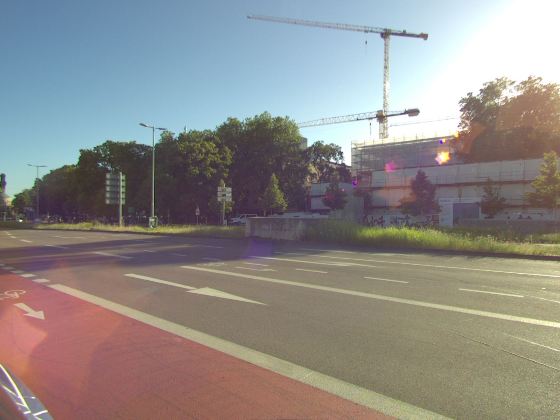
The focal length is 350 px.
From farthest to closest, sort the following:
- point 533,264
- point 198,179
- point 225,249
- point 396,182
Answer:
1. point 198,179
2. point 396,182
3. point 225,249
4. point 533,264

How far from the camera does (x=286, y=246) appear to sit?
15.3 meters

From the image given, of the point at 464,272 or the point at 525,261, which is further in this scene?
the point at 525,261

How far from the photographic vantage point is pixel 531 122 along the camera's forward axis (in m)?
46.0

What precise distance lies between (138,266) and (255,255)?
3.83m

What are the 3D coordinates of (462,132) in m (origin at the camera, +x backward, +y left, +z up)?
(-59.25, -31.43, 12.89)

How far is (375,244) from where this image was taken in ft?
45.1

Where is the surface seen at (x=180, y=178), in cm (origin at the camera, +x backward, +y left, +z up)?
(-6311, 1789, 547)

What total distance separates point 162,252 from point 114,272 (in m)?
5.08

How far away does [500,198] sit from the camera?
42.5 meters

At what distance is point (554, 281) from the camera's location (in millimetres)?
6858

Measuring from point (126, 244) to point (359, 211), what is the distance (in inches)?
1303

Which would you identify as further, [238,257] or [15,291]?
[238,257]

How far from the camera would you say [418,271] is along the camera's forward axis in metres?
8.44

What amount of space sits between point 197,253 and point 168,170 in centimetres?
5170

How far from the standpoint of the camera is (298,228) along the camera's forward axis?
16467mm

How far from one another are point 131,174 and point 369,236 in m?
76.8

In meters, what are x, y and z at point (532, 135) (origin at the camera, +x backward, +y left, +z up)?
(-49.38, -36.34, 10.37)

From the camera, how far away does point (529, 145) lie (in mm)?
49834

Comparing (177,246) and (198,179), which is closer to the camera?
(177,246)

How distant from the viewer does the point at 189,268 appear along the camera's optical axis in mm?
9736

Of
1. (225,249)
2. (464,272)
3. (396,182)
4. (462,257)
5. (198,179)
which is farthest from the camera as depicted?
(198,179)

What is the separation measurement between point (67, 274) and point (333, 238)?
32.9 feet
